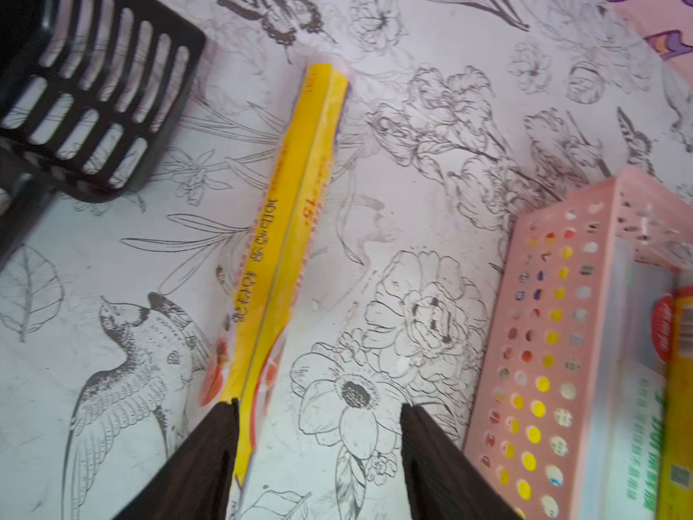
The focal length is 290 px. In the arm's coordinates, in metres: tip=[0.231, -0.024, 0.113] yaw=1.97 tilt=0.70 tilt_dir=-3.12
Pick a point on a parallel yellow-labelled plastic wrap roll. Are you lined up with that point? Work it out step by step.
Parallel yellow-labelled plastic wrap roll: at (249, 345)
Going straight down, the gripper lands at: (282, 371)
Error right in the picture ≈ -0.020 m
Error up in the picture ≈ 0.016 m
Picture right, in the arm's axes = (cos(yaw), sin(yaw)) = (cos(1.97), sin(1.97)) = (-0.389, 0.921)
Picture up, in the arm's axes = (-sin(yaw), cos(yaw)) = (-0.921, -0.389)
Move = error right × picture right + error up × picture up = -0.020 × (-0.389, 0.921) + 0.016 × (-0.921, -0.389) = (-0.007, -0.025) m
New position = tip + move = (0.231, -0.024) + (-0.007, -0.025) = (0.224, -0.049) m
Length of the move = √((-0.007)² + (-0.025)²) = 0.026 m
Lined up (within 0.02 m)? 0.026 ≥ 0.02, so no
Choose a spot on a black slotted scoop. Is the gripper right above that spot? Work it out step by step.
Black slotted scoop: at (62, 82)
Going straight down, the gripper lands at: (282, 371)
Error right in the picture ≈ -0.138 m
Error up in the picture ≈ 0.165 m
Picture right, in the arm's axes = (cos(yaw), sin(yaw)) = (cos(1.97), sin(1.97)) = (-0.389, 0.921)
Picture up, in the arm's axes = (-sin(yaw), cos(yaw)) = (-0.921, -0.389)
Move = error right × picture right + error up × picture up = -0.138 × (-0.389, 0.921) + 0.165 × (-0.921, -0.389) = (-0.098, -0.191) m
New position = tip + move = (0.231, -0.024) + (-0.098, -0.191) = (0.133, -0.215) m
Length of the move = √((-0.098)² + (-0.191)²) = 0.215 m
Lined up (within 0.02 m)? 0.215 ≥ 0.02, so no
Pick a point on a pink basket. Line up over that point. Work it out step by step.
Pink basket: at (547, 326)
Going straight down, the gripper lands at: (282, 371)
Error right in the picture ≈ 0.177 m
Error up in the picture ≈ 0.023 m
Picture right, in the arm's axes = (cos(yaw), sin(yaw)) = (cos(1.97), sin(1.97)) = (-0.389, 0.921)
Picture up, in the arm's axes = (-sin(yaw), cos(yaw)) = (-0.921, -0.389)
Move = error right × picture right + error up × picture up = 0.177 × (-0.389, 0.921) + 0.023 × (-0.921, -0.389) = (-0.090, 0.154) m
New position = tip + move = (0.231, -0.024) + (-0.090, 0.154) = (0.141, 0.130) m
Length of the move = √((-0.090)² + 0.154²) = 0.178 m
Lined up already (within 0.02 m)? 0.178 ≥ 0.02, so no
